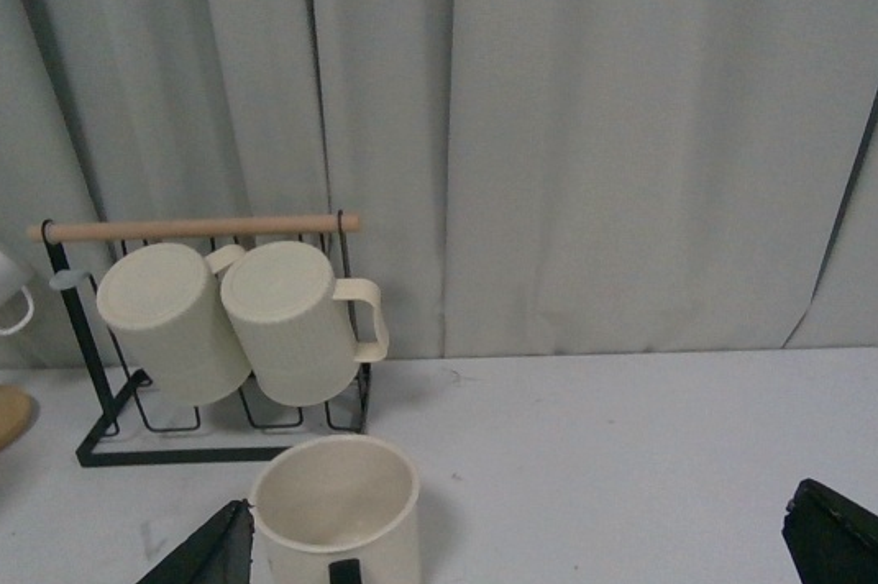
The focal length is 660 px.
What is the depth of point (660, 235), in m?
0.552
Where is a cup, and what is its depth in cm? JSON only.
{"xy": [333, 504], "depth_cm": 42.7}
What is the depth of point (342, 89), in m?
0.473
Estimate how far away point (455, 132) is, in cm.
49.4
